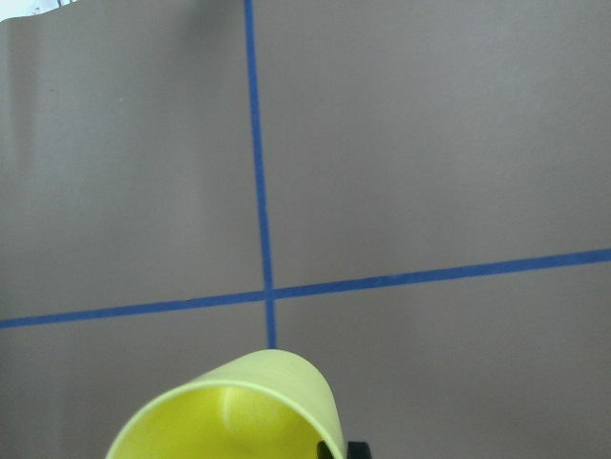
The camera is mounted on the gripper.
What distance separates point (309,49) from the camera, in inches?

approx. 18.4 in

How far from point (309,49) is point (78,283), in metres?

approx. 0.371 m

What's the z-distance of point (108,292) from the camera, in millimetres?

approx. 496 mm

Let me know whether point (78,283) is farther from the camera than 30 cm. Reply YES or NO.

YES

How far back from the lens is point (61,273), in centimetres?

approx. 51.8 cm

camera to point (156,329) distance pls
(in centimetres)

approx. 47.1 cm

